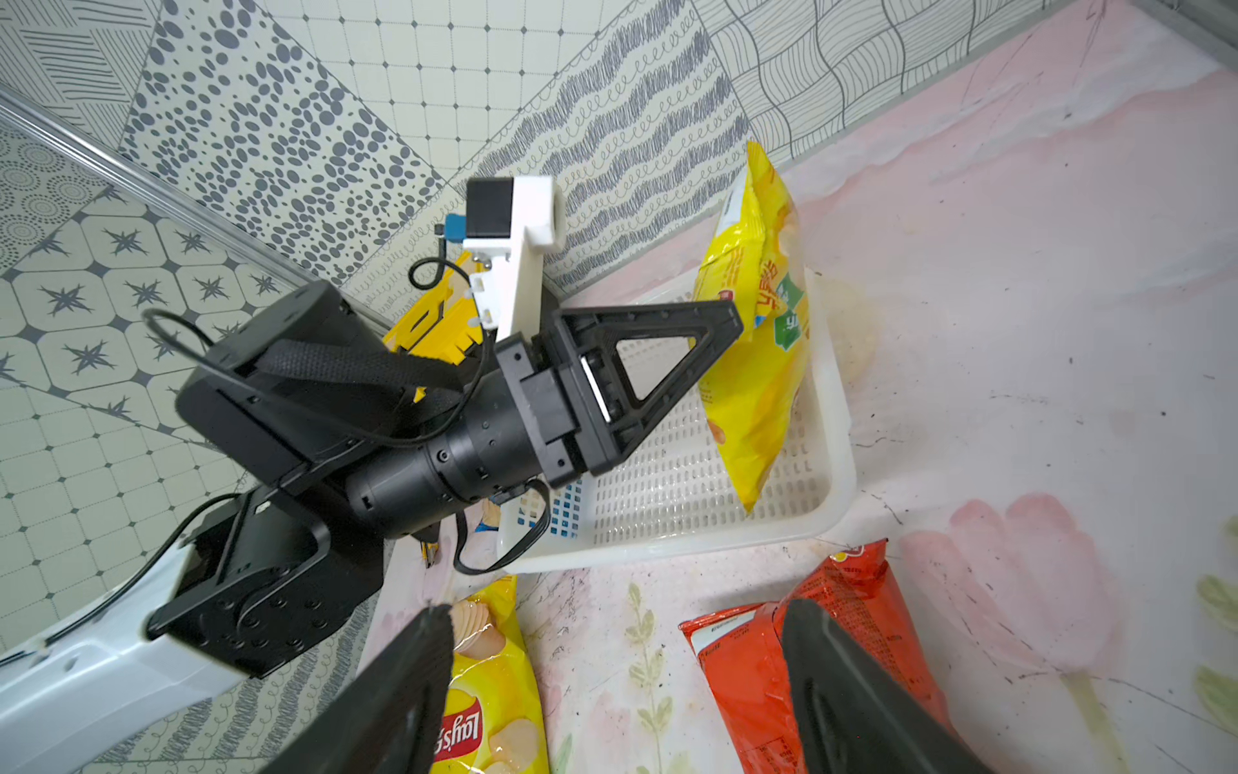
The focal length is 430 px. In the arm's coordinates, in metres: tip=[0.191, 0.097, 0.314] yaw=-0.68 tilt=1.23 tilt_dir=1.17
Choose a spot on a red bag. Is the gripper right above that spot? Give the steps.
Red bag: pixel (853, 587)
Where the gripper would land: (899, 709)
Offset right in the image ≈ 0.005 m (as if seen from straight overhead; perspective puts the point's pixel left of the landing spot)
Offset up in the image ≈ 0.056 m
Image right, in the arm's axes = (cos(yaw), sin(yaw)) = (cos(-0.68), sin(-0.68)) = (0.778, -0.629)
Image up, in the arm's axes = (-sin(yaw), cos(yaw)) = (0.629, 0.778)
Move = offset right * image right + offset up * image up = 0.005 * (0.778, -0.629) + 0.056 * (0.629, 0.778) = (0.039, 0.040) m
Goal = tip + move = (0.191, 0.097) + (0.039, 0.040) = (0.230, 0.137) m
Length of the move = sqrt(0.039^2 + 0.040^2) = 0.056 m
Lined up (within 0.02 m)? 0.056 >= 0.02, so no
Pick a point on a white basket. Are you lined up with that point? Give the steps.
White basket: pixel (664, 506)
Where the gripper would land: (899, 709)
Offset right in the image ≈ -0.168 m
Offset up in the image ≈ 0.171 m
Image right, in the arm's axes = (cos(yaw), sin(yaw)) = (cos(-0.68), sin(-0.68)) = (0.778, -0.629)
Image up, in the arm's axes = (-sin(yaw), cos(yaw)) = (0.629, 0.778)
Move = offset right * image right + offset up * image up = -0.168 * (0.778, -0.629) + 0.171 * (0.629, 0.778) = (-0.023, 0.239) m
Goal = tip + move = (0.191, 0.097) + (-0.023, 0.239) = (0.168, 0.336) m
Length of the move = sqrt((-0.023)^2 + 0.239^2) = 0.240 m
Lined up (within 0.02 m)? 0.240 >= 0.02, so no
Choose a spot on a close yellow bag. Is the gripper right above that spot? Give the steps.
Close yellow bag: pixel (750, 272)
Where the gripper would land: (899, 709)
Offset right in the image ≈ 0.031 m (as if seen from straight overhead; perspective puts the point's pixel left of the landing spot)
Offset up in the image ≈ 0.162 m
Image right, in the arm's axes = (cos(yaw), sin(yaw)) = (cos(-0.68), sin(-0.68)) = (0.778, -0.629)
Image up, in the arm's axes = (-sin(yaw), cos(yaw)) = (0.629, 0.778)
Move = offset right * image right + offset up * image up = 0.031 * (0.778, -0.629) + 0.162 * (0.629, 0.778) = (0.126, 0.107) m
Goal = tip + move = (0.191, 0.097) + (0.126, 0.107) = (0.317, 0.204) m
Length of the move = sqrt(0.126^2 + 0.107^2) = 0.165 m
Lined up (within 0.02 m)? 0.165 >= 0.02, so no
